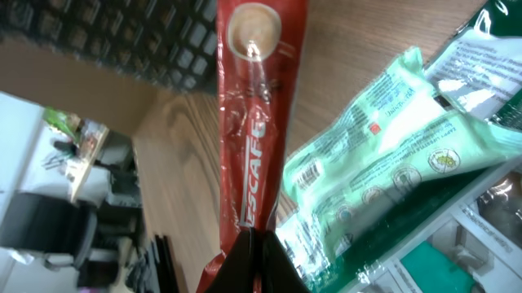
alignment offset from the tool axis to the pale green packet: 7.7 cm right, 1.3 cm up
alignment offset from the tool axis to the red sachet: 0.1 cm right, 7.1 cm up
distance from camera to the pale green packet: 14.3 cm
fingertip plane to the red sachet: 1.8 cm
